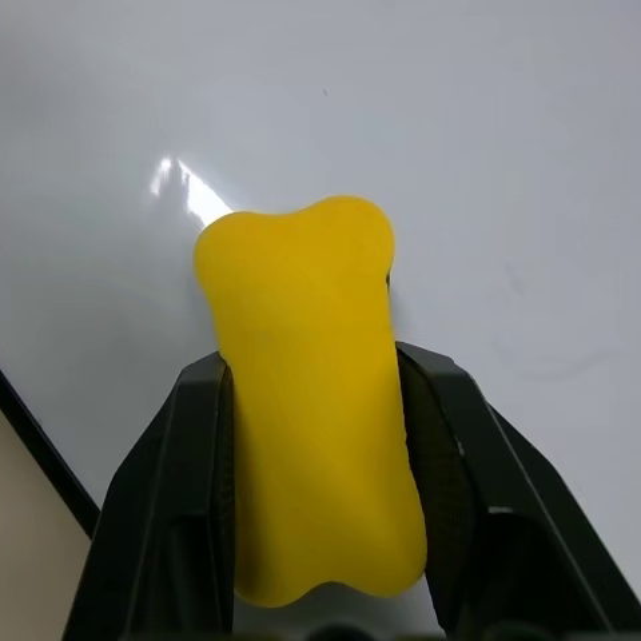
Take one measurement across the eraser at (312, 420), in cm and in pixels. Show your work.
Physical size ~ 6.1 cm
Edge pixels: (290, 212), (330, 581)
Size in pixels = sqrt((330 - 290)**2 + (581 - 212)**2) = 371 px
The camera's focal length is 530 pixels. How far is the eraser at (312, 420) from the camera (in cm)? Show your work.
Depth = focal length * physical size / size in pixels = 530 * 6.1 / 371 = 8.7 cm
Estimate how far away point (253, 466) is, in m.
0.08
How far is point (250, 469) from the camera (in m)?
0.08
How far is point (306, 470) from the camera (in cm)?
8.0
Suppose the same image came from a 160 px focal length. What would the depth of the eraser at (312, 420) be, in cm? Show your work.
Depth = focal length * physical size / size in pixels = 160 * 6.1 / 371 = 2.6 cm
